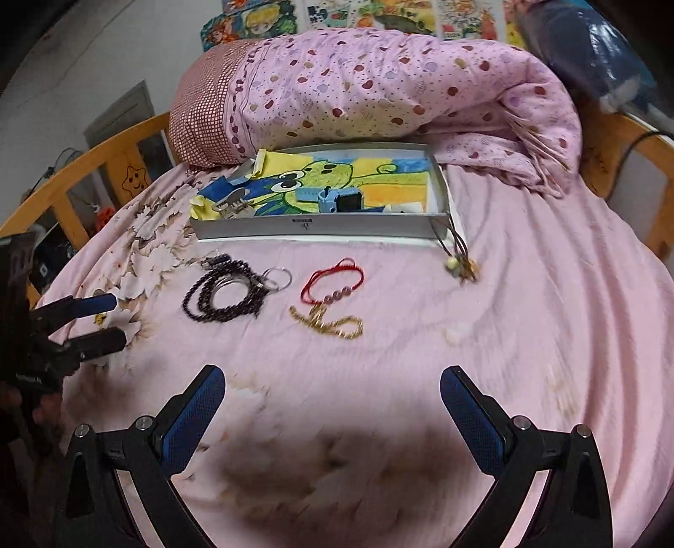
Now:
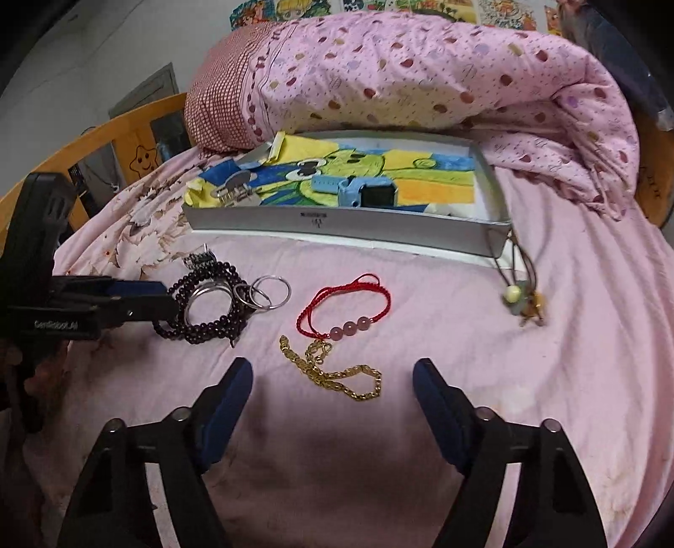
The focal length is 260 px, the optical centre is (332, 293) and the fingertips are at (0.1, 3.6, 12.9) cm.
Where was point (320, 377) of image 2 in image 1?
[321, 327]
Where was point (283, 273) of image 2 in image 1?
[284, 264]
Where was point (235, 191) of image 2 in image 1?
[234, 205]
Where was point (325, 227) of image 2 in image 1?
[312, 229]
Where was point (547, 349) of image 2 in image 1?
[480, 296]
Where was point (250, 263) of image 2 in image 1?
[259, 259]
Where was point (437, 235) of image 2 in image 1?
[394, 227]
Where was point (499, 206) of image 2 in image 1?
[443, 200]
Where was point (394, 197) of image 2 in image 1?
[361, 202]
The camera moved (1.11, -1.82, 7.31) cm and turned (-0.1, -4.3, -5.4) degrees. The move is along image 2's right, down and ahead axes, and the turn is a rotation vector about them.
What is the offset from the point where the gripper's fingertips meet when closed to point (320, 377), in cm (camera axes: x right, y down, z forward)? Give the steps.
Match in image 1: (321, 327)
Lens distortion: small
Corrected for the turn = (321, 327) rotated by (0.1, 4.3, 5.4) degrees = (337, 326)
Shift in y = 326 - 377 = -51 px
Pixels from centre = 326 - 293 = 33 px
Depth = (focal length * move down - pixels from centre * move ahead) / shift = (260 * (-1.82) - 33 * 7.31) / (-51) = (-473.2 - 241.23) / (-51) = -714.43 / (-51) = 14.0 cm
Right of the camera: about -0.7 cm
Down from the camera: about 4.7 cm
From the fingertips = (right, down, depth) - fingertips = (-0.7, 4.7, 14.0) - (0.1, 3.6, 12.9) = (-0.8, 1.1, 1.1) cm
Between the fingers? maybe
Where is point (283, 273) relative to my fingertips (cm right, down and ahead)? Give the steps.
Match in image 1: (284, 264)
Lens distortion: small
Corrected for the turn = (284, 264) rotated by (0.1, 4.3, 5.4) degrees = (307, 260)
Shift in x = 307 - 283 = 24 px
Pixels from centre = 307 - 332 = -25 px
Depth = (focal length * move right - pixels from centre * move ahead) / shift = (260 * 1.11 - (-25) * 7.31) / 24 = (288.6 - (-182.75)) / 24 = 471.35 / 24 = 19.6 cm
Right of the camera = (x - centre x) * depth / focal length = (283 - 332) * 19.6 / 260 = -3.7 cm
Down from the camera = (y - centre y) * depth / focal length = (273 - 293) * 19.6 / 260 = -1.5 cm
From the fingertips = (right, down, depth) - fingertips = (-3.7, -1.5, 19.6) - (0.1, 3.6, 12.9) = (-3.8, -5.1, 6.7) cm
Between the fingers? no
